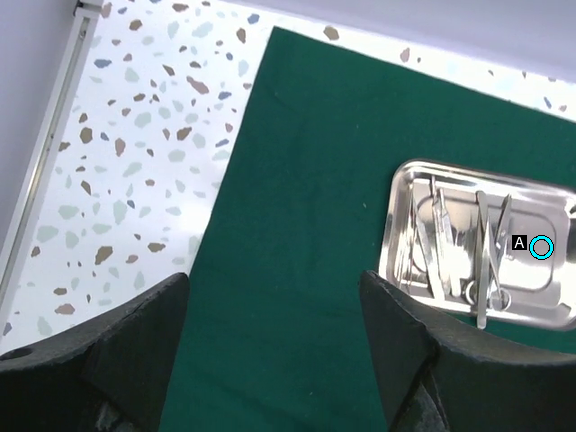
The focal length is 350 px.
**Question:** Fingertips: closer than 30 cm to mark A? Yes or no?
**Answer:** no

